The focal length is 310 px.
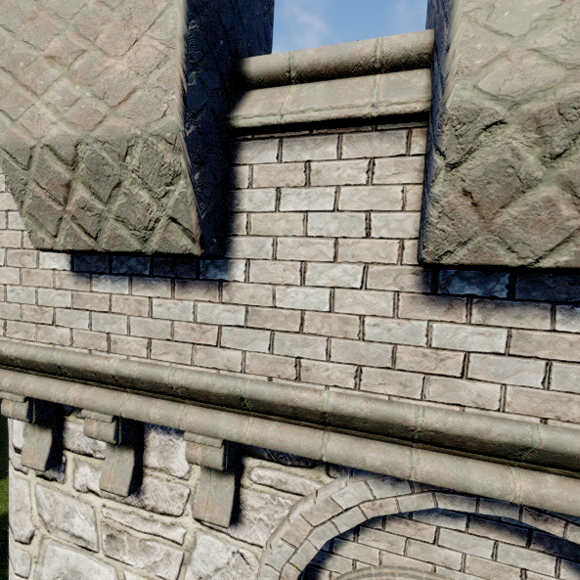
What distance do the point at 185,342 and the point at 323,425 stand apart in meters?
1.10

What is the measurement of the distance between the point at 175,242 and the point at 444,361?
1.67 m

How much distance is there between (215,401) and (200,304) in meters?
0.69

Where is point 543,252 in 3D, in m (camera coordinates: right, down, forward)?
(1.07, -0.16, 1.34)

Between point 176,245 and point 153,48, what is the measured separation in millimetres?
983

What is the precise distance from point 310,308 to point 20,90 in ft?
7.00

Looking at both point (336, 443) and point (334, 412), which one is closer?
point (334, 412)

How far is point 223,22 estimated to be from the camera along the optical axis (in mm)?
1881

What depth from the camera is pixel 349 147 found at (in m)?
1.84

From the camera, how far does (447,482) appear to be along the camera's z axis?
181 cm

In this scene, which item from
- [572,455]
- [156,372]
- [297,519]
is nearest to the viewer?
[572,455]

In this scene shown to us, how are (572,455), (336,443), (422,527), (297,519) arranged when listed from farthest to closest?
1. (422,527)
2. (297,519)
3. (336,443)
4. (572,455)

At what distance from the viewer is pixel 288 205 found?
1.95 m

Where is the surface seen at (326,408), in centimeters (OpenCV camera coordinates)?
(22, 71, 186)

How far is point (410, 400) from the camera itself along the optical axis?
5.86 feet

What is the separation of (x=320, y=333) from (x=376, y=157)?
1067mm

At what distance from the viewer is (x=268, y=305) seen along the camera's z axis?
6.58ft

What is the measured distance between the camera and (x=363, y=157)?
5.97 ft

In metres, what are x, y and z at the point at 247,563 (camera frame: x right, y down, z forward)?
(-0.36, 2.36, 2.64)

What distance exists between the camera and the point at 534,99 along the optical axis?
116cm

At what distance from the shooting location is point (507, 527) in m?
2.74

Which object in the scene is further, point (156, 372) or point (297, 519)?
point (297, 519)

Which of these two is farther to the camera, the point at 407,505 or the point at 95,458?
the point at 95,458
